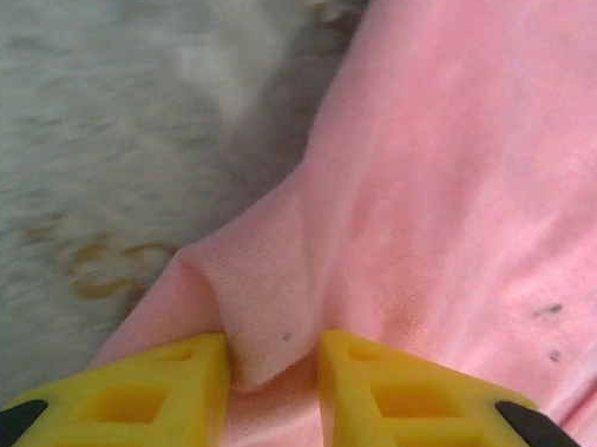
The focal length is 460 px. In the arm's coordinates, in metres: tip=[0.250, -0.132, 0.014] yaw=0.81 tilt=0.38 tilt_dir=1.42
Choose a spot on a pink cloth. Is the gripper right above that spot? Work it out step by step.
Pink cloth: pixel (450, 225)
Where the gripper would land: (269, 356)
Offset right in the image: about 0.041 m
Offset up in the image: about 0.022 m
Image right, in the arm's axes = (cos(yaw), sin(yaw)) = (cos(0.81), sin(0.81)) = (0.689, 0.724)
Image up, in the arm's axes = (-sin(yaw), cos(yaw)) = (-0.724, 0.689)
Move = offset right * image right + offset up * image up = 0.041 * (0.689, 0.724) + 0.022 * (-0.724, 0.689) = (0.012, 0.045) m
Target = tip + move = (0.250, -0.132) + (0.012, 0.045) = (0.262, -0.087) m
Distance to move = sqrt(0.012^2 + 0.045^2) = 0.047 m
Lined up (within 0.02 m)? 0.047 >= 0.02, so no
